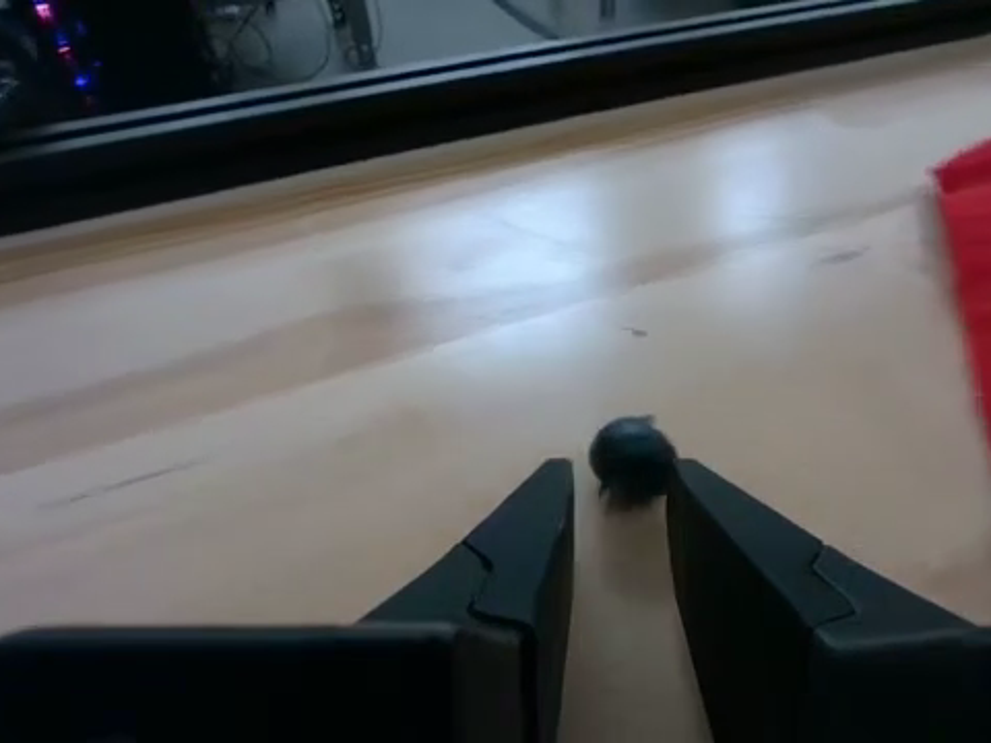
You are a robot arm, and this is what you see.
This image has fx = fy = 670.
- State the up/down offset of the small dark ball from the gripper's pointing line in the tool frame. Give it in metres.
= 0.005 up
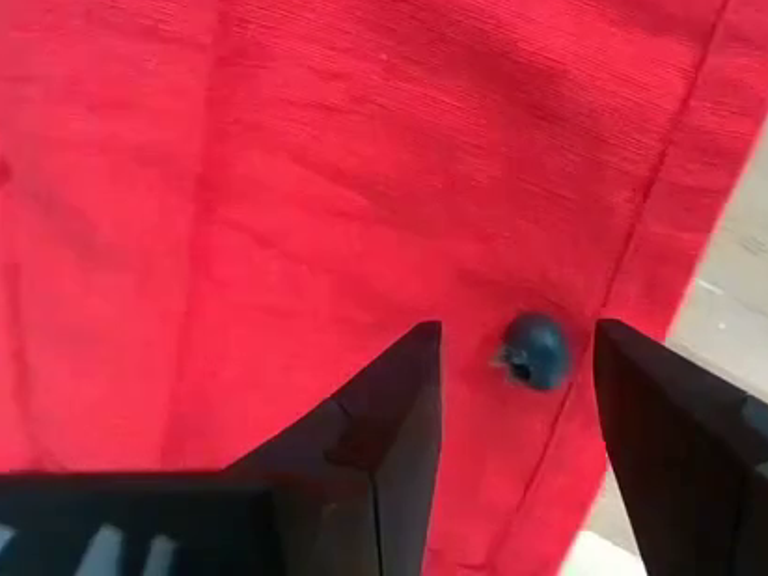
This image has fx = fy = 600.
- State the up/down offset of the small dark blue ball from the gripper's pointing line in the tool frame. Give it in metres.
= 0.007 down
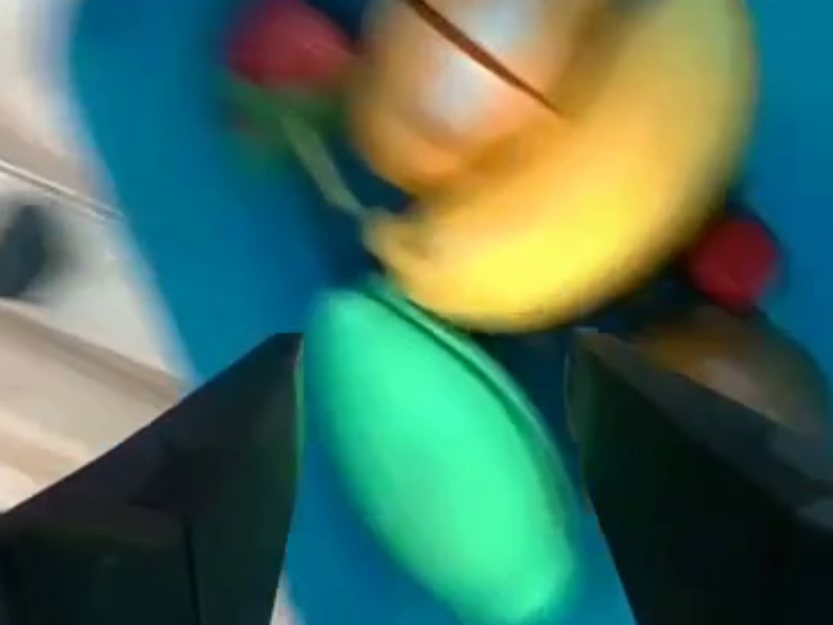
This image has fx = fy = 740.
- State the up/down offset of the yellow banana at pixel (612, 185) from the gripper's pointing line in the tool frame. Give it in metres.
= 0.014 up
